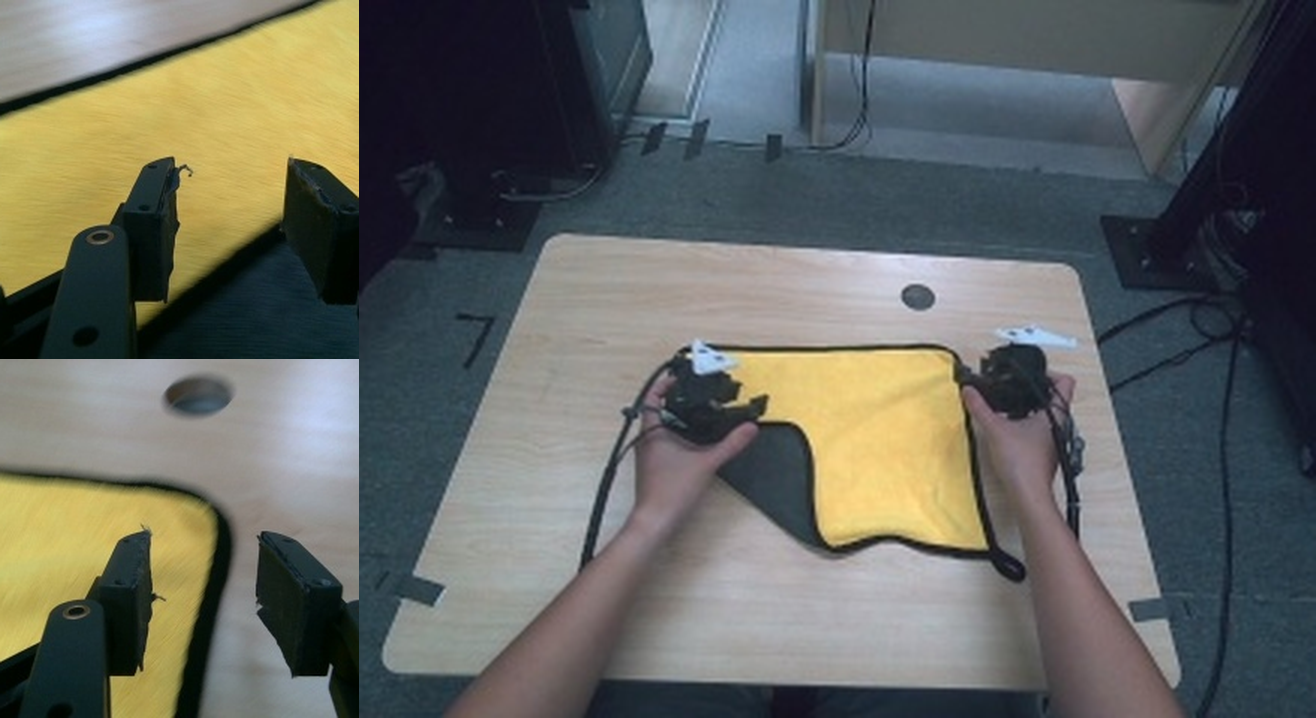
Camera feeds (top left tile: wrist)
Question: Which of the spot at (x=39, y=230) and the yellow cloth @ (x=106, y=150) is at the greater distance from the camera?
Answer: the yellow cloth @ (x=106, y=150)

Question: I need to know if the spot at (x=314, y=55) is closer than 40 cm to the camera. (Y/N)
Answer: Y

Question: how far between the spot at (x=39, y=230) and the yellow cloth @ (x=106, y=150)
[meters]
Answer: 0.048 m

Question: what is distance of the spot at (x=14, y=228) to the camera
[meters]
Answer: 0.142 m

